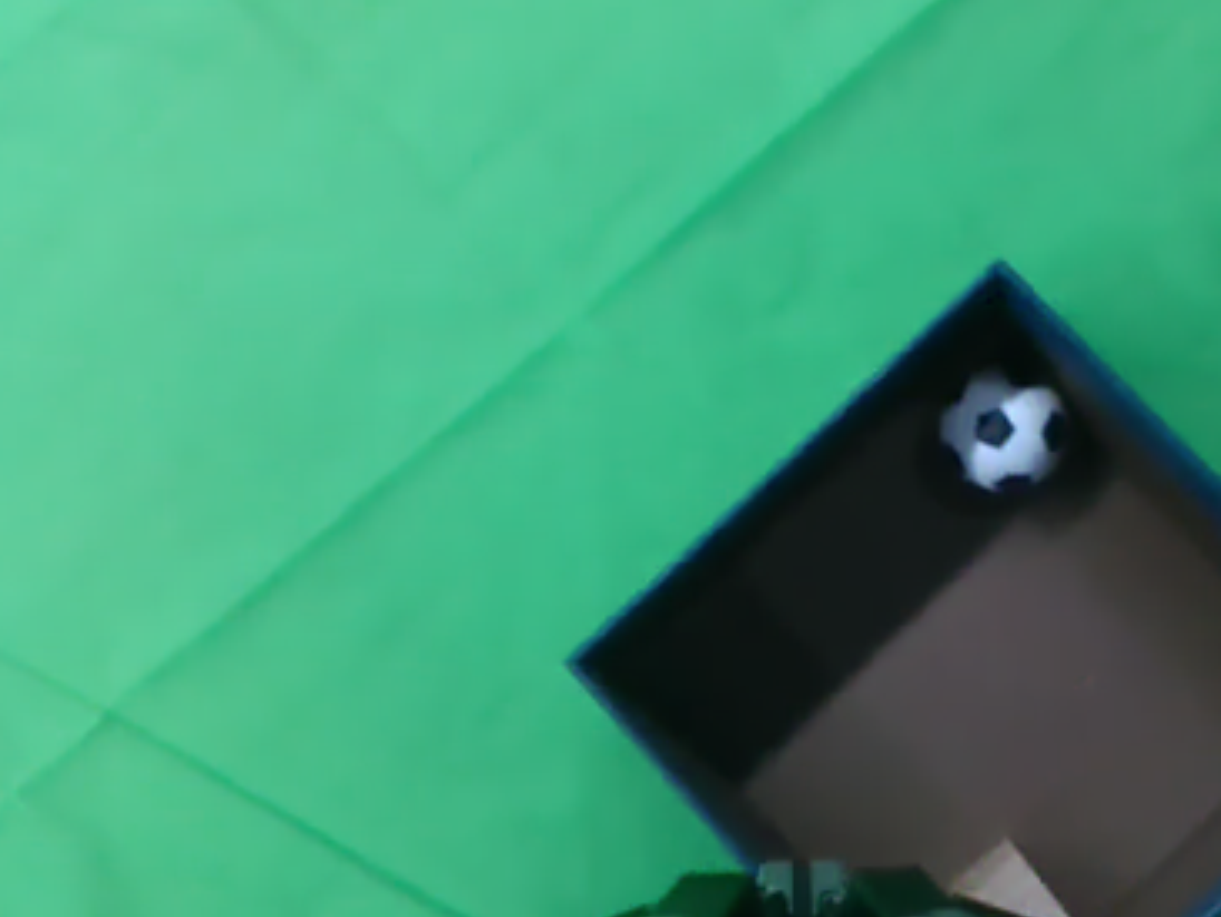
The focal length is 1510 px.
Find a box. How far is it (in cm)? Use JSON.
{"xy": [1045, 694], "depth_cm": 42.4}
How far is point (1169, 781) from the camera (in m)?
0.419
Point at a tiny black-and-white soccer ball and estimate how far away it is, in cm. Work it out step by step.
Location: (1001, 426)
Endpoints: (945, 418), (1061, 452)
Size in pixels = sqrt((1061 - 945)**2 + (452 - 418)**2) = 121 px
True size ~ 3.2 cm
Depth = focal length * true size / size in pixels = 1510 * 3.2 / 121 = 39.9 cm
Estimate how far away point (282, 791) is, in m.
0.436
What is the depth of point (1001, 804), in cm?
42.1
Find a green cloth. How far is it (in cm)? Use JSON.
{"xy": [356, 225], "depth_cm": 45.8}
